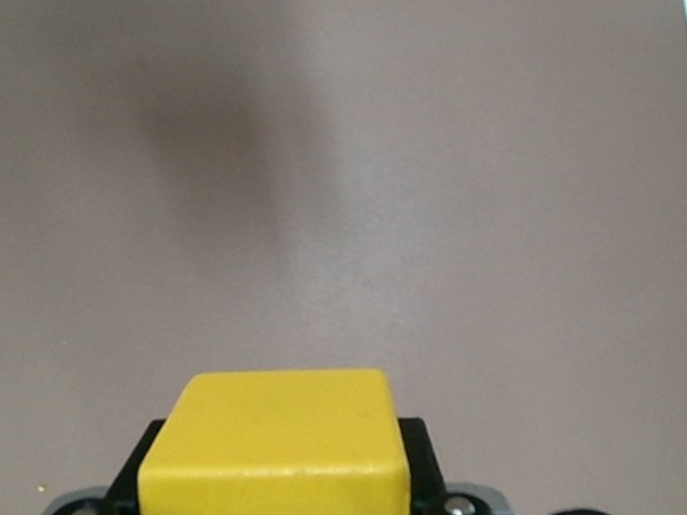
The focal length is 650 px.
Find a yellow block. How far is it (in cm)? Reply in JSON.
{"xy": [276, 487], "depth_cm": 11.7}
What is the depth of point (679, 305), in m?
0.397
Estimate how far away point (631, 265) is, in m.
0.391
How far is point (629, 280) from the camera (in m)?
0.392
